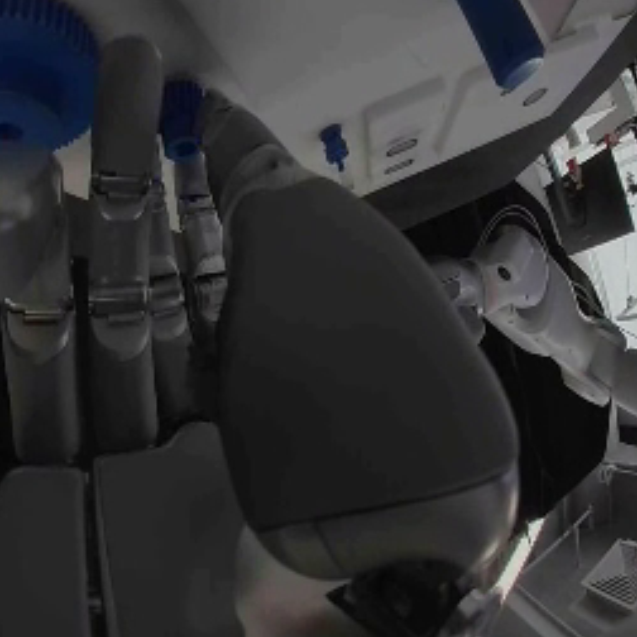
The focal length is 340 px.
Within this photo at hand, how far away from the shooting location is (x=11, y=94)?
55mm

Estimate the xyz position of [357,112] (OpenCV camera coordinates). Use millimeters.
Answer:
(24, -91, 174)

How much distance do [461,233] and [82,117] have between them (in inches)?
54.03

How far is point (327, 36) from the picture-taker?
0.320 ft

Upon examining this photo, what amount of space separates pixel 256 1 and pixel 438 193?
18.14 inches

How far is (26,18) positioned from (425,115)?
0.204 meters

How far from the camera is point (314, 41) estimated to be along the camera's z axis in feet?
0.324

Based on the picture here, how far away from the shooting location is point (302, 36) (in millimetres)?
94

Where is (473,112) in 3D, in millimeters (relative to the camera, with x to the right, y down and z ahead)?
(118, -113, 216)

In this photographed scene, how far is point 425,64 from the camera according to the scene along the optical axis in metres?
0.150

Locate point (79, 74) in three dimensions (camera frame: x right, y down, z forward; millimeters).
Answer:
(-68, -53, 69)

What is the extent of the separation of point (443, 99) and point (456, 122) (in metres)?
0.039

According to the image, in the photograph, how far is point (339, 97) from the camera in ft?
0.507

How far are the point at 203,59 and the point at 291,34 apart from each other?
0.114 feet

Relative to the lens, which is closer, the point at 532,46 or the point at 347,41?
the point at 532,46

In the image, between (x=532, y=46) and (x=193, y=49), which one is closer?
(x=532, y=46)

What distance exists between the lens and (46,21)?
0.051 m

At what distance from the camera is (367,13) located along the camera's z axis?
0.091m

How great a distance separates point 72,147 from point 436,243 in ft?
4.136

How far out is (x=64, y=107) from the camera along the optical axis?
73 millimetres
